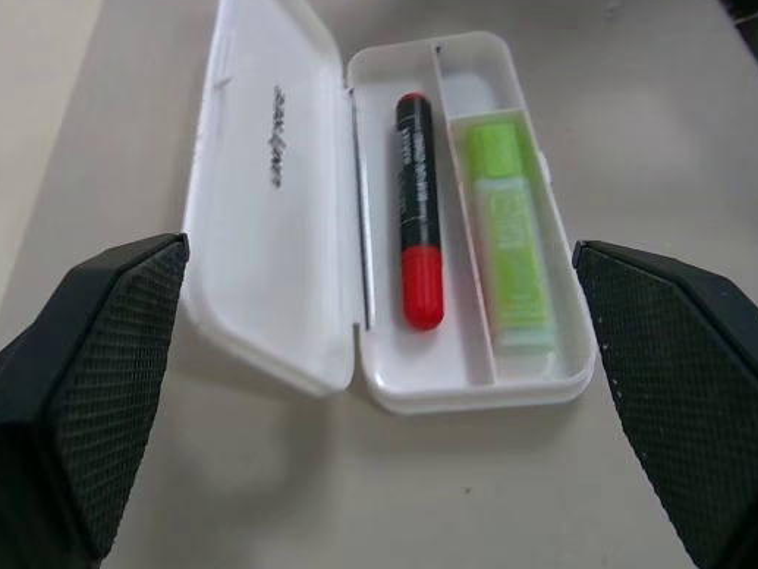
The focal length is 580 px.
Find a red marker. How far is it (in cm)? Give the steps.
Pixel: (415, 219)
Opposite edges: (399, 213), (437, 211)
Apparent size = sqrt((437 - 399)^2 + (213 - 211)^2) = 38 px
Actual size: about 1.6 cm
Distance = focal length * actual size / apparent size = 580 * 1.6 / 38 = 24.4 cm
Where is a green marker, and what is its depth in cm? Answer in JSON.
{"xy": [508, 233], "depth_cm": 23.9}
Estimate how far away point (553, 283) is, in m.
0.232
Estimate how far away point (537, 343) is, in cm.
21.8
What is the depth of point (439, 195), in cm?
26.6
